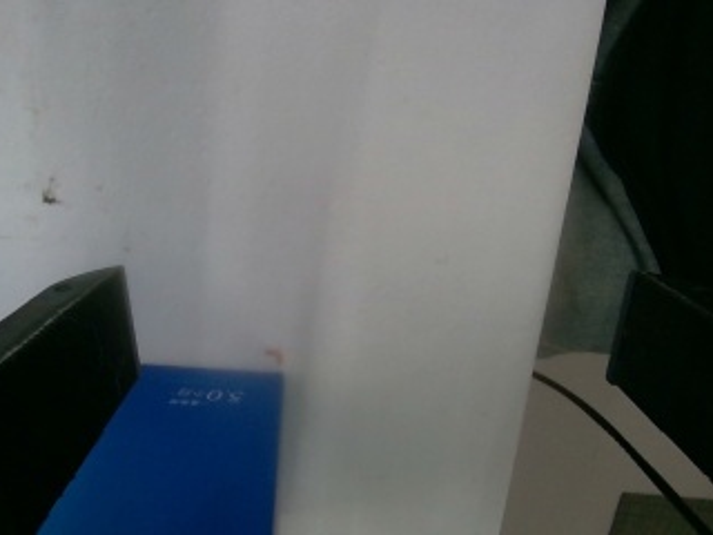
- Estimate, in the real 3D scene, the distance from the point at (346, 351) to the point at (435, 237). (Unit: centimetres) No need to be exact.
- It's about 8 cm.
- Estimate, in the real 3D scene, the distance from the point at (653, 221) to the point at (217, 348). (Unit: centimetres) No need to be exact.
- It's about 30 cm.
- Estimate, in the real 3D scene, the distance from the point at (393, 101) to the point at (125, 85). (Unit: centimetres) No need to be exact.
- It's about 12 cm.
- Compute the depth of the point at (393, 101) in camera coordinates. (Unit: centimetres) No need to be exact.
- Around 23 cm.
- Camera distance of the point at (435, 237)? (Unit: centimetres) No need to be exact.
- Its depth is about 25 cm.
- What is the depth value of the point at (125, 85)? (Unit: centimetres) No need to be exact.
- 21 cm or so.
